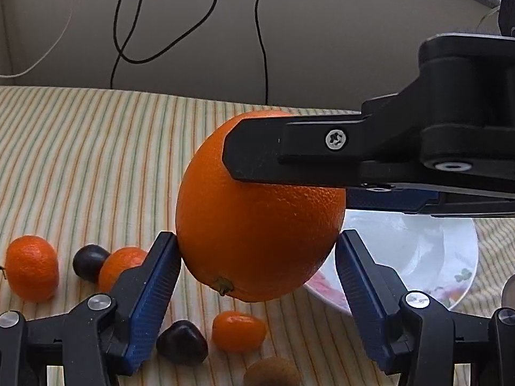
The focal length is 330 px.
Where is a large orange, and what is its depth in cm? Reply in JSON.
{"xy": [254, 241], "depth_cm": 9.4}
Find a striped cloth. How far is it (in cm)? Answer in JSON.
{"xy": [70, 166], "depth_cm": 22.1}
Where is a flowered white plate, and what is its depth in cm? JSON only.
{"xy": [432, 253], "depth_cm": 21.3}
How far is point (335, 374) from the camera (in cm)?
15.0
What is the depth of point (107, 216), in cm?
20.0
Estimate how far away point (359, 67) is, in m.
0.476
